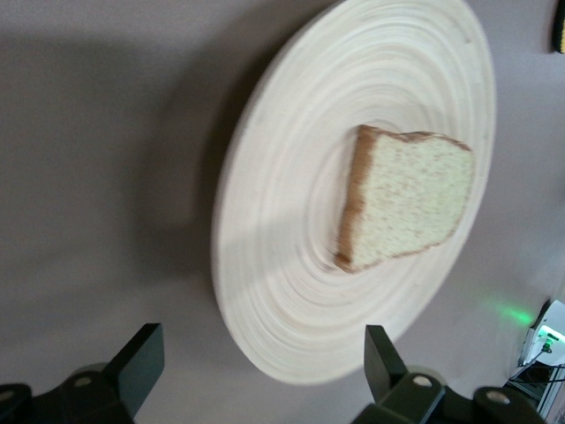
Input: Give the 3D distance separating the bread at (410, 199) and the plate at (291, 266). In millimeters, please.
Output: 122 mm
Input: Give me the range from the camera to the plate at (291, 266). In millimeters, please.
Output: 259 mm
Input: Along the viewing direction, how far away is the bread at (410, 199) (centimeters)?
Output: 29.5 cm
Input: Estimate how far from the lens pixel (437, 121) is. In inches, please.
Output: 12.0 in
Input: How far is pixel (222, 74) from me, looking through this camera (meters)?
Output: 0.196 m
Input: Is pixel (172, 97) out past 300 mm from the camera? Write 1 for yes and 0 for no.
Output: 0
